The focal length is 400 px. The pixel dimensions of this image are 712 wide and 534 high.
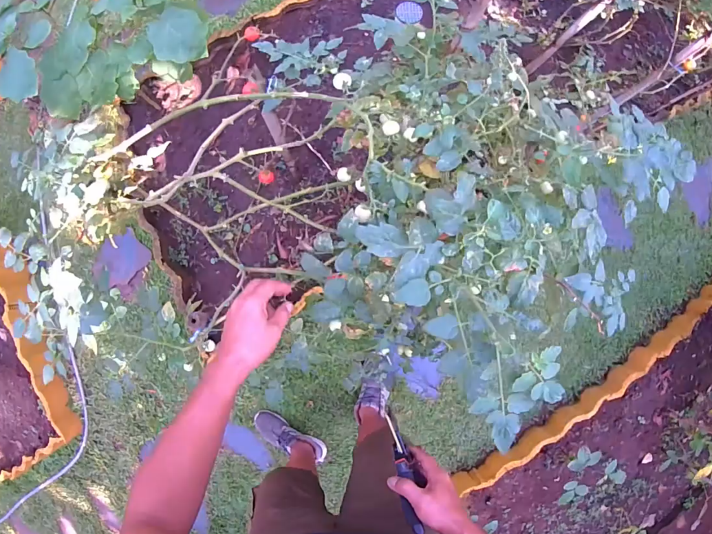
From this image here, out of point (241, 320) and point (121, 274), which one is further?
point (121, 274)

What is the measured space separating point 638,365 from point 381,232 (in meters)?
1.452

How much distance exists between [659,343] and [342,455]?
139.9 centimetres

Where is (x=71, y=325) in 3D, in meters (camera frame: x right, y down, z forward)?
(-0.372, 0.072, 0.415)

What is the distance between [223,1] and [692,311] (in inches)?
99.79

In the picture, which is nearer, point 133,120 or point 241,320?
point 241,320

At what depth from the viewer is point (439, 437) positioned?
1310mm

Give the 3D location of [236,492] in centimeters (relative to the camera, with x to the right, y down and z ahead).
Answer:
(-47.5, 86.5, 130.8)

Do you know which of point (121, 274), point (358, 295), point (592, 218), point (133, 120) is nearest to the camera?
point (592, 218)

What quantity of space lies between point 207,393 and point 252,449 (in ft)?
3.407

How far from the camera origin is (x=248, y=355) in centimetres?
46.7

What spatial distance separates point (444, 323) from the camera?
45.8 centimetres

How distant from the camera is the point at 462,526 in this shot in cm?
42.3

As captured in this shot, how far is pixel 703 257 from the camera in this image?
1436 mm

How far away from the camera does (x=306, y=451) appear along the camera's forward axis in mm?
1192

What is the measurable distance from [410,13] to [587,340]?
4.585 ft

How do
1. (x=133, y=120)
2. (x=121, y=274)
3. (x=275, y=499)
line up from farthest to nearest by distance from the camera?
(x=121, y=274) → (x=133, y=120) → (x=275, y=499)

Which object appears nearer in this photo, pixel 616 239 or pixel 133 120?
pixel 133 120

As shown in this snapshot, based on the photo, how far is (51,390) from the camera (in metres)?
1.215

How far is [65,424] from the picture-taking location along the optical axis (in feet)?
4.150

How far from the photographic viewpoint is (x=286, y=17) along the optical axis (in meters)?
1.247

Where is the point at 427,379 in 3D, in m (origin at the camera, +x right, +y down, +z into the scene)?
(0.245, 0.390, 1.321)

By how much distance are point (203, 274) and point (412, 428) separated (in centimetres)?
88.2
